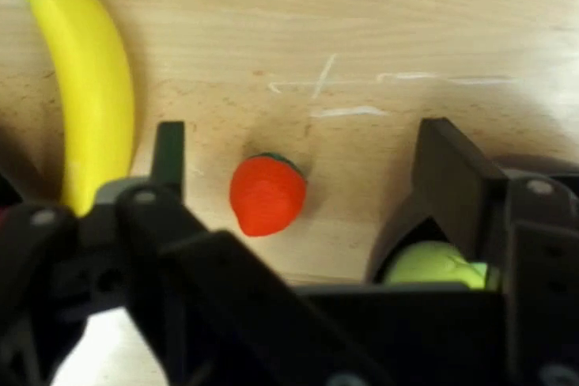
1. From the camera, how far is the red strawberry near (x=266, y=196)?
12.7 inches.
2. I need the width of the red strawberry near (x=266, y=196).
1.8 inches.
3. Estimate depth: the banana near (x=93, y=80).
12.1 inches.
